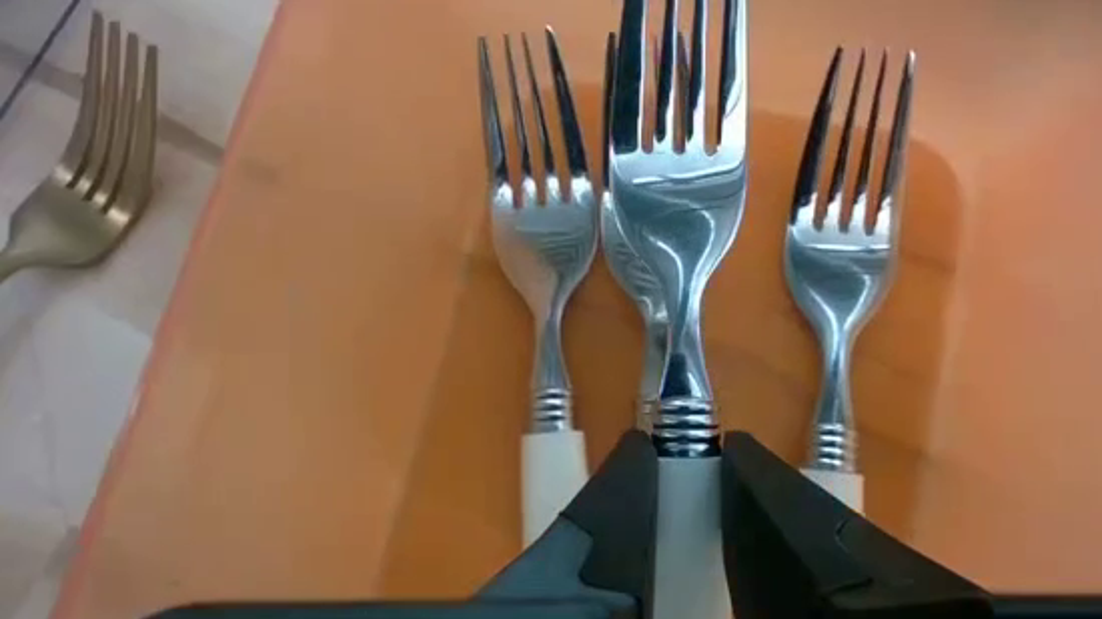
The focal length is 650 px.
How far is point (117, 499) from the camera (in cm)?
15.4
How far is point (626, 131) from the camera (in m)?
0.12
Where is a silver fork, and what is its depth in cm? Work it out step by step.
Pixel: (678, 181)
Opposite edges: (620, 228), (736, 228)
Span in the image = 736 - 620 = 116 px
Actual span ≈ 2.1 cm
Depth = focal length × actual span / span in the image = 650 × 2.1 / 116 = 11.8 cm
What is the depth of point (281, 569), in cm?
14.7
